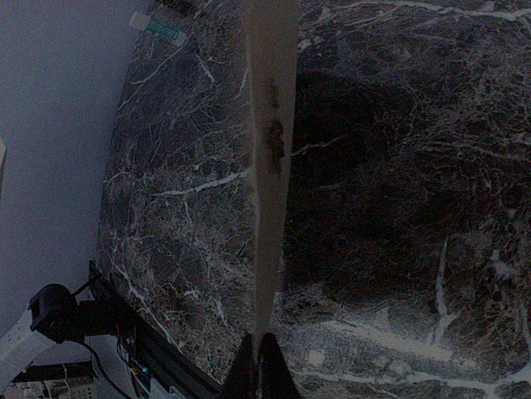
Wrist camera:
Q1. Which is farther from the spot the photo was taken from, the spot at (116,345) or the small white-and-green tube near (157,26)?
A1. The spot at (116,345).

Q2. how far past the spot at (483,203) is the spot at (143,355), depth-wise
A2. ~24.0 centimetres.

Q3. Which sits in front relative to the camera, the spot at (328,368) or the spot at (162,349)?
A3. The spot at (328,368).

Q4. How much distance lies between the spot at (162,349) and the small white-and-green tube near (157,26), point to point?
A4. ~44.4 centimetres.

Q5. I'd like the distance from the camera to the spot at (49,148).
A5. ~48.8 centimetres.

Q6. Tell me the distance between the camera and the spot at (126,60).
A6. ~59.6 centimetres.

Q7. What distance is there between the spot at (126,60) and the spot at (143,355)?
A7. ~64.3 centimetres.

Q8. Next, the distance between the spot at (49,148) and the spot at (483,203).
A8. ~68.5 centimetres.

